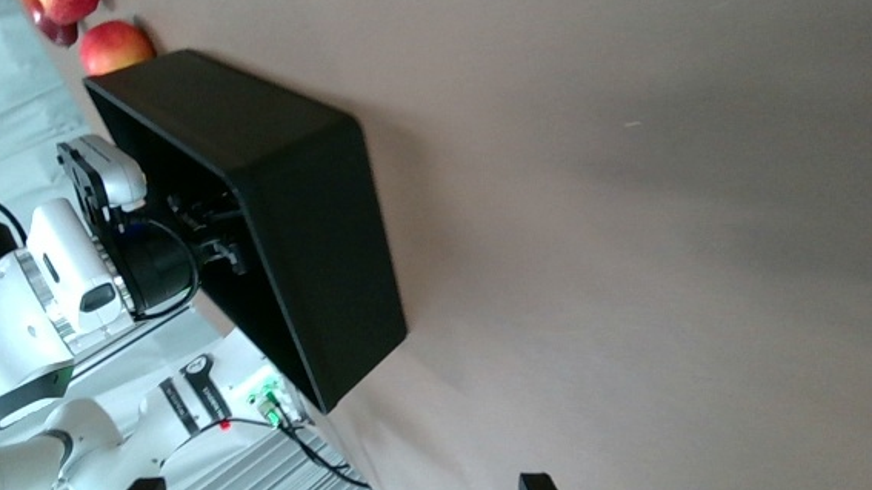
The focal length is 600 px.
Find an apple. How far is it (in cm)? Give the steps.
Pixel: (111, 46)
Endpoints: (80, 56), (145, 34)
Size in the image = sqrt((145 - 80)^2 + (56 - 34)^2) = 69 px
Actual size: about 7.2 cm
Distance from the camera = focal length * actual size / size in the image = 600 * 7.2 / 69 = 62.6 cm
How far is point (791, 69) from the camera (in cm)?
18.4
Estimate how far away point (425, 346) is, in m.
0.528
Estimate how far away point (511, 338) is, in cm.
40.4
